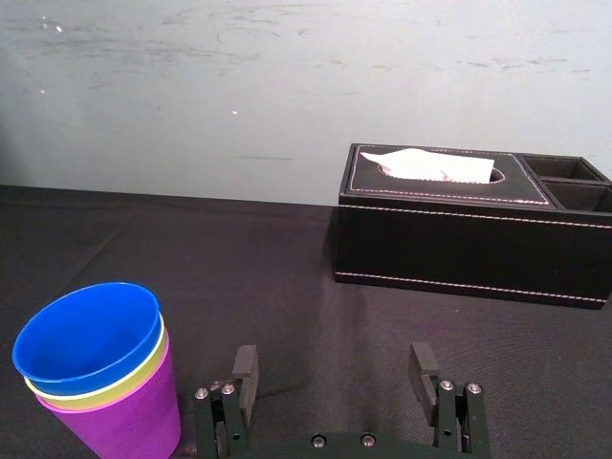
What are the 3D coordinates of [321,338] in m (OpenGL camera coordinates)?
(0.010, -0.084, -0.309)

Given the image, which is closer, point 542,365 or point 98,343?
point 98,343

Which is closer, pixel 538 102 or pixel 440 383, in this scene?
pixel 440 383

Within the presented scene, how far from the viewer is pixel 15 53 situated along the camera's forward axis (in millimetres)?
712

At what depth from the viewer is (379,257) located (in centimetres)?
34.2

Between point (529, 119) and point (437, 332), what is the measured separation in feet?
1.629

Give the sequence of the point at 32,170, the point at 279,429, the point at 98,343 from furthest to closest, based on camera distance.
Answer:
1. the point at 32,170
2. the point at 279,429
3. the point at 98,343

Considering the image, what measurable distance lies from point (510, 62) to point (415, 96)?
0.149 m

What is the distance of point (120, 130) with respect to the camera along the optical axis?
76.9 cm

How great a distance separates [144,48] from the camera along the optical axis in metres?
0.671

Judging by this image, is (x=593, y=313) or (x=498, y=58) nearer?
(x=593, y=313)

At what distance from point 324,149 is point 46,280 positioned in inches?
19.72

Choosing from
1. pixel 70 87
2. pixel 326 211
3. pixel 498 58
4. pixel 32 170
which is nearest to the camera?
pixel 326 211

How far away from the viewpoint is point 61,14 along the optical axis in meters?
0.662

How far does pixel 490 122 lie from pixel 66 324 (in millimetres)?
670

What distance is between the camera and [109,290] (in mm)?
204

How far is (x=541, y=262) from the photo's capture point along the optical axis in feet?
1.033

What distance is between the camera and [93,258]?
1.313 ft

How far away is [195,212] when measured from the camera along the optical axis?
1.572 feet

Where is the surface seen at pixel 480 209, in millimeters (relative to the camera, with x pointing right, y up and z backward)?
(136, 20, -298)

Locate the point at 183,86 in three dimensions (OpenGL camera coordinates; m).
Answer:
(-0.236, 0.278, -0.698)

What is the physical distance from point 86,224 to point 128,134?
38.1cm

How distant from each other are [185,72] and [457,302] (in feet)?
2.011
